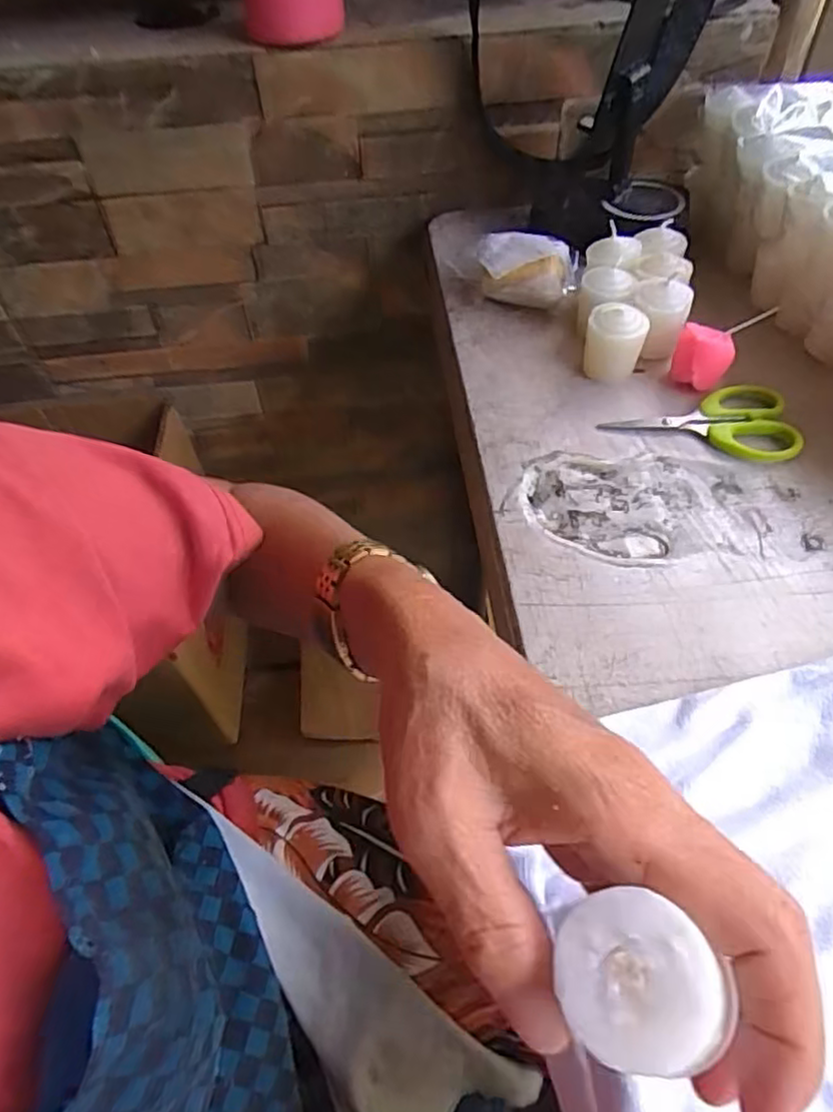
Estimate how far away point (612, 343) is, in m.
0.435
